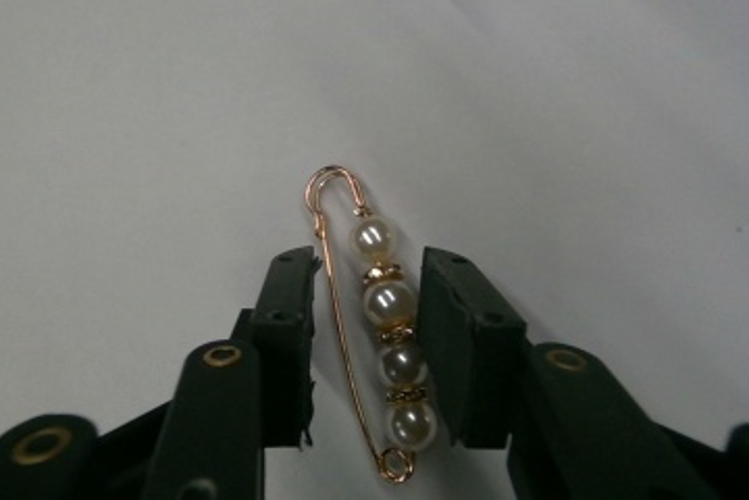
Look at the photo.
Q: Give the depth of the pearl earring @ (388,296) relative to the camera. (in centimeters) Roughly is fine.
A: Somewhere near 9 centimeters.
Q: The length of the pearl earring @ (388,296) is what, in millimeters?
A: Looks like 74 millimeters.
